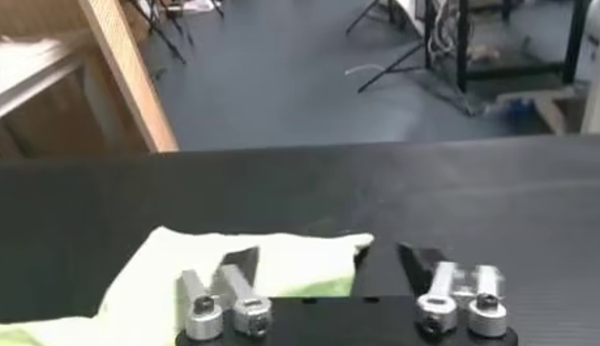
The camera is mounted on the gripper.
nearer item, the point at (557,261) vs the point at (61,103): the point at (557,261)
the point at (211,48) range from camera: 3.32 metres
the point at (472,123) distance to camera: 1.82 metres
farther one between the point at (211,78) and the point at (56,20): the point at (211,78)
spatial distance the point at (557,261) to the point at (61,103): 1.39 metres
